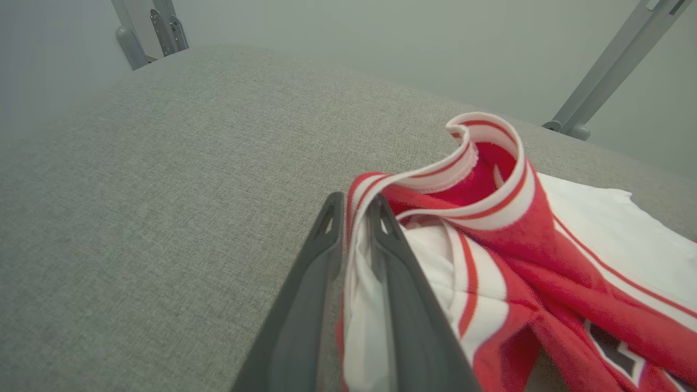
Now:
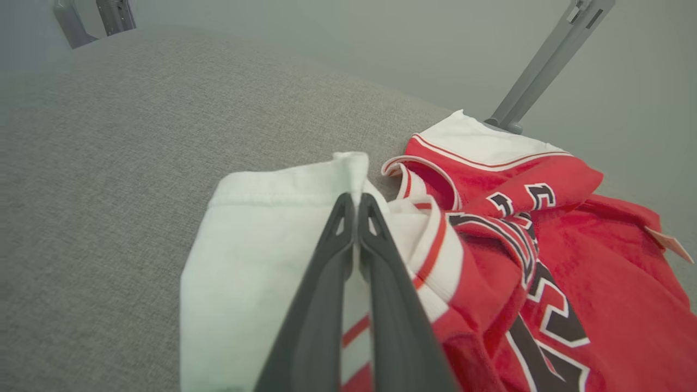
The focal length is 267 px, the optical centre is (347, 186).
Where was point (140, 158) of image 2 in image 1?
[182, 187]
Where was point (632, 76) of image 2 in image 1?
out of view
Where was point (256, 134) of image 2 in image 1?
[297, 157]
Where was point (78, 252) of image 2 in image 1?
[117, 293]
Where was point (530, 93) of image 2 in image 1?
[601, 92]
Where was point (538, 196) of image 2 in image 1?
moved
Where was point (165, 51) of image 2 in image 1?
[209, 72]
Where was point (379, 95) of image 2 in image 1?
[429, 105]
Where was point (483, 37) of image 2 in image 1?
[544, 31]
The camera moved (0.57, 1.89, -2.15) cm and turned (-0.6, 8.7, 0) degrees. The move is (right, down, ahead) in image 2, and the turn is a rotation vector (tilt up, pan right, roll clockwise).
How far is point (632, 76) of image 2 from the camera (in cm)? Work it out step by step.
Same point in image 1: out of view, so can't triangulate
Estimated depth ≈ 50.8 cm
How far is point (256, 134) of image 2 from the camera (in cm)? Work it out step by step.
Same point in image 1: (297, 157)
Lens distortion: small
With the camera's turn undone = (297, 157) rotated by (0.6, -8.7, 0) degrees = (253, 153)
Disparity in y = 153 − 134 = 19 px
Pixels from centre = 153 − 186 = -33 px
Depth = (focal length × move down − pixels from centre × move ahead) / disparity = (267 × 1.89 − (-33) × (-2.15)) / 19 = (504.63 − 70.95) / 19 = 433.68 / 19 = 22.8 cm
